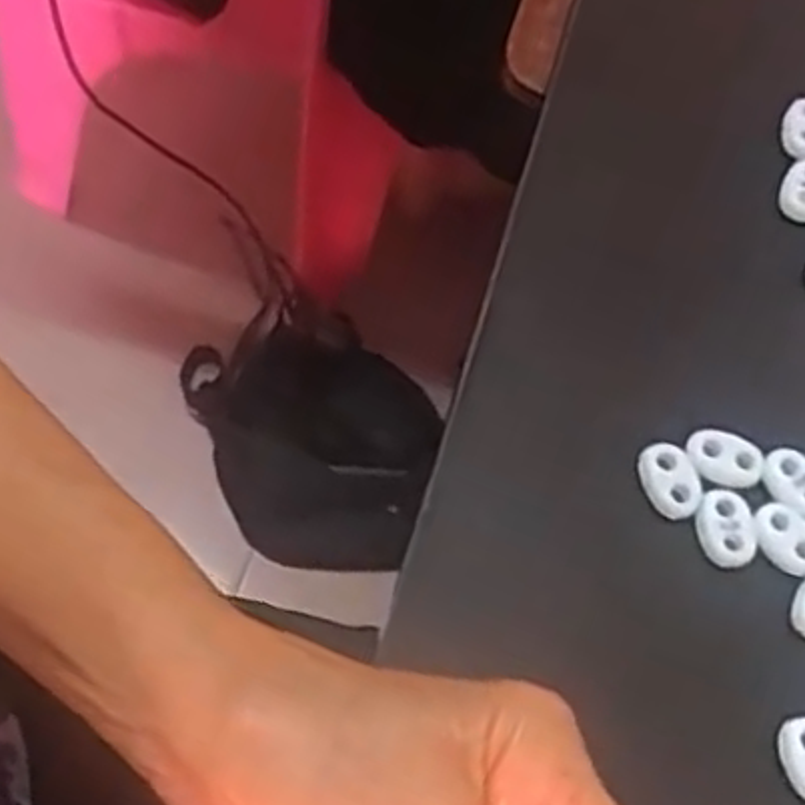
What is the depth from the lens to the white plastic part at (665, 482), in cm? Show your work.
Edge pixels: (650, 445), (690, 518)
Real size across the view ≈ 2.4 cm
Apparent size = √((690 - 650)² + (518 - 445)²) = 83 px
Focal length ≈ 1140 px
Depth = focal length · real size / apparent size = 1140 · 2.4 / 83 = 33.0 cm
